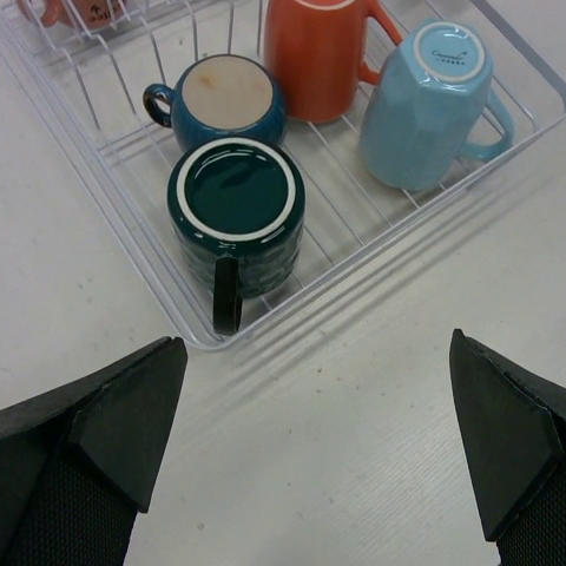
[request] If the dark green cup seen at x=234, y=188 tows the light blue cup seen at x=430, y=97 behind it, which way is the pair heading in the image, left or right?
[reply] left
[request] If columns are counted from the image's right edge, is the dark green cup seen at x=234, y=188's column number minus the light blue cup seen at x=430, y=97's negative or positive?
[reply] positive
